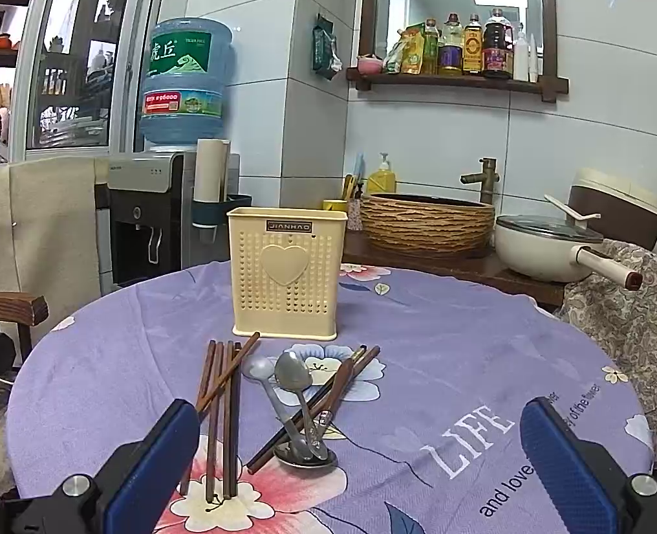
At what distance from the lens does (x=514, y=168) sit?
1191 millimetres

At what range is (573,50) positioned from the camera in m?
1.00

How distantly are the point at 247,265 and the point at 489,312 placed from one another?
0.37 meters

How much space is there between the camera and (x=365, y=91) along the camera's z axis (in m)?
1.38

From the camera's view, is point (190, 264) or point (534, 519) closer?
point (534, 519)

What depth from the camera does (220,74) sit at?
3.491ft

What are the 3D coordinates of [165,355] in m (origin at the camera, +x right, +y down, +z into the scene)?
(-0.190, 0.100, 0.425)

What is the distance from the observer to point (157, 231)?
1061mm

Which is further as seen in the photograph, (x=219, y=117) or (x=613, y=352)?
(x=219, y=117)

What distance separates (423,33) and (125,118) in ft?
3.39

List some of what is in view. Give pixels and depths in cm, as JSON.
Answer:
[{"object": "round desk", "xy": [487, 358], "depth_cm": 43.5}, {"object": "patterned fabric", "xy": [648, 334], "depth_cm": 68.4}, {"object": "cream holder", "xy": [287, 271], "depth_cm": 47.3}]

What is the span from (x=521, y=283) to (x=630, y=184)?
0.50 metres

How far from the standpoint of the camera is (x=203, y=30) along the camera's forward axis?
3.130 ft

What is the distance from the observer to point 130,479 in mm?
69

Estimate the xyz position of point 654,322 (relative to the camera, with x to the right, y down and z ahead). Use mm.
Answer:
(741, 119, 677)

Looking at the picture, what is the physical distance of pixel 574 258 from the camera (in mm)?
742

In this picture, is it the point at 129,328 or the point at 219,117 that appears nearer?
the point at 129,328

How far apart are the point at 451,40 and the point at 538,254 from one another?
805 millimetres
